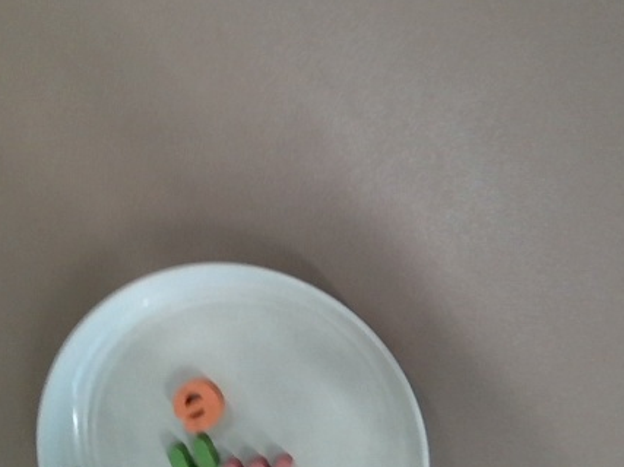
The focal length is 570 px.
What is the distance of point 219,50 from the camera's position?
29.1 cm

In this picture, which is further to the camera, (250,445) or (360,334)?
(250,445)

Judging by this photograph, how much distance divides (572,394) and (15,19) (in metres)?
0.35

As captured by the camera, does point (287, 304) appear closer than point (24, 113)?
Yes

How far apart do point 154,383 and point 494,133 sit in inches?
8.42

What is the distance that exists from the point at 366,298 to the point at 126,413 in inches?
5.62

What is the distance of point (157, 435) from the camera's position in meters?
0.29

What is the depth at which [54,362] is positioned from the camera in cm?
30.3

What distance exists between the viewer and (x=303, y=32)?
0.29m

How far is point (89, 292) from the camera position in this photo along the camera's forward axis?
301 millimetres

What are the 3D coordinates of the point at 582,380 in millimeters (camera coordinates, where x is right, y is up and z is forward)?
(133, -72, 277)

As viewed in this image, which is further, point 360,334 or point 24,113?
point 24,113

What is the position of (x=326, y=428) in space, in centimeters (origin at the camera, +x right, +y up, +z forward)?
(0.7, -10.1, 28.5)

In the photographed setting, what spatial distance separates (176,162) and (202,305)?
7.5cm

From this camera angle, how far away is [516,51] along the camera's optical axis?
10.93 inches

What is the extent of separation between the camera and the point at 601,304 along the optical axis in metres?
0.28

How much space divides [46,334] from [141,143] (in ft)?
0.39

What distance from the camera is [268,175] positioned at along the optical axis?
0.951 feet

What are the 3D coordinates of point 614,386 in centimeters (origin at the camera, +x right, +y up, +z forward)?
(14.8, -7.5, 27.5)

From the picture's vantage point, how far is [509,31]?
0.28 meters

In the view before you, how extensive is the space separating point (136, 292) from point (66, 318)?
60 mm
